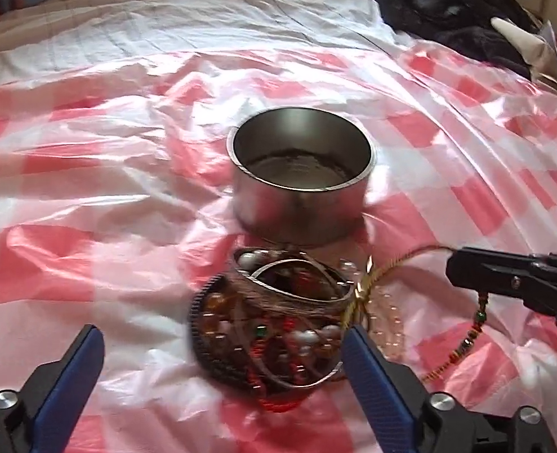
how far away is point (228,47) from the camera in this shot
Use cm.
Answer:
51.9 centimeters.
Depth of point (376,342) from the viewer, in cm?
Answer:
Maybe 18.0 centimeters.
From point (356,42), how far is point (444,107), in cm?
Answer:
It comes to 32.7 centimeters.
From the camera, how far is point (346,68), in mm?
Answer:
Estimated at 461 millimeters.
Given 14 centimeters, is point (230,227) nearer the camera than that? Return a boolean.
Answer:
false
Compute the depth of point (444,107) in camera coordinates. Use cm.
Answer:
37.0 centimeters, roughly.
